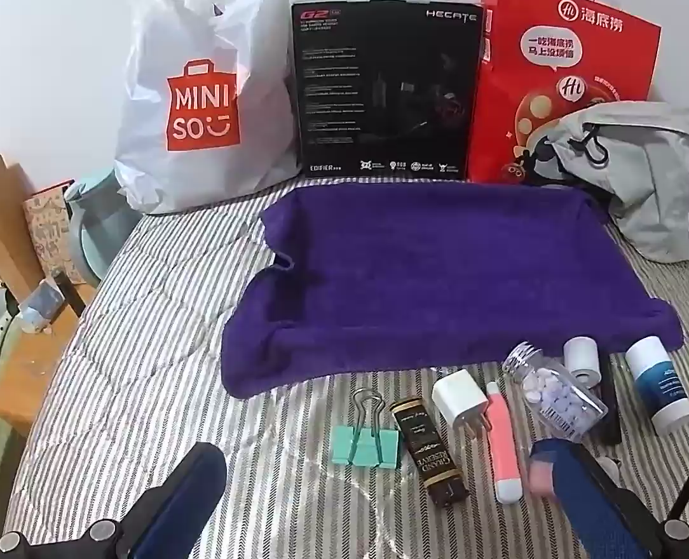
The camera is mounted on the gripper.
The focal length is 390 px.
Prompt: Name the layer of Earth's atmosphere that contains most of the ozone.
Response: The stratosphere

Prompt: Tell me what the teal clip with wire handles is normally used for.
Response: Holding sheets of paper together

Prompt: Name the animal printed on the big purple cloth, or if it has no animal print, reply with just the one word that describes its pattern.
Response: Plain

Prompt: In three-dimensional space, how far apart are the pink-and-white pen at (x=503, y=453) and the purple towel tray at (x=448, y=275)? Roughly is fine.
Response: 7 inches

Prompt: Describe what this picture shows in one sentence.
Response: A gripper's two dark blue fingers reach over a striped quilted surface holding a purple towel and a row of small items, with shopping bags and a black box standing behind.

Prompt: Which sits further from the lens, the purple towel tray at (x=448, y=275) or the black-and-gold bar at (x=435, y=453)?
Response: the purple towel tray

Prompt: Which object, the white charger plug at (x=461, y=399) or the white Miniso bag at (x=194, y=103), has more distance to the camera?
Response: the white Miniso bag

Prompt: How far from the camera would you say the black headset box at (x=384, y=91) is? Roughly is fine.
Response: 17 inches

